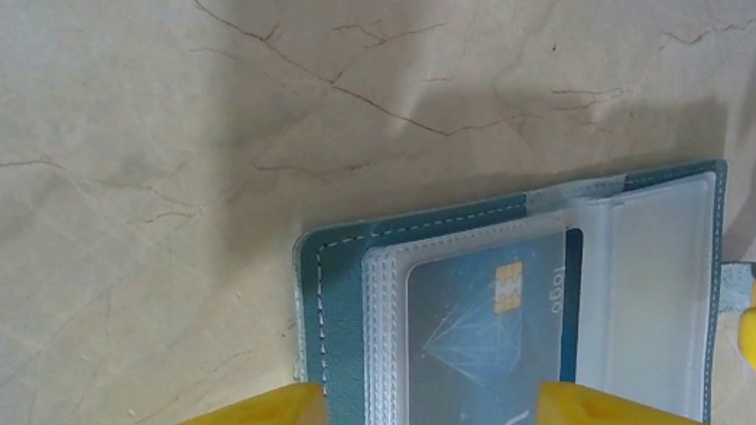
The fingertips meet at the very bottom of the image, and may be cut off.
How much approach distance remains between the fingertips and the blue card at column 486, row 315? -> Around 33 mm.
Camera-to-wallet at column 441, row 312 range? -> Around 117 mm.
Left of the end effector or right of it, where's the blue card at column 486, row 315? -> Right.
